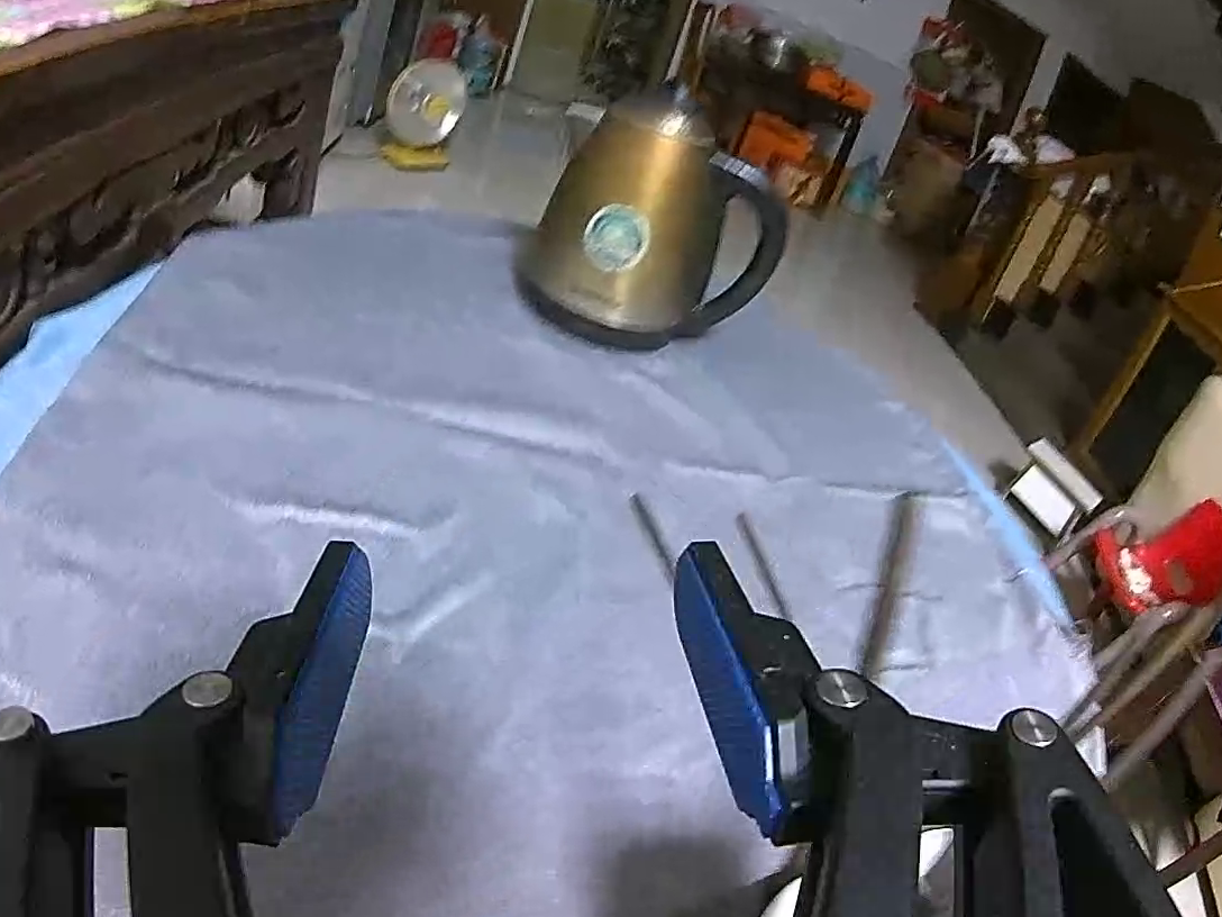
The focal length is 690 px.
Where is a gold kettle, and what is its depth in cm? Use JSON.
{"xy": [637, 234], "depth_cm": 55.7}
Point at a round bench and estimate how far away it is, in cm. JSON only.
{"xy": [317, 464], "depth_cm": 40.2}
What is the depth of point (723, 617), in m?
0.093
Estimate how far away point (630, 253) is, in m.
0.562
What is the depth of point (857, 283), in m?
3.047
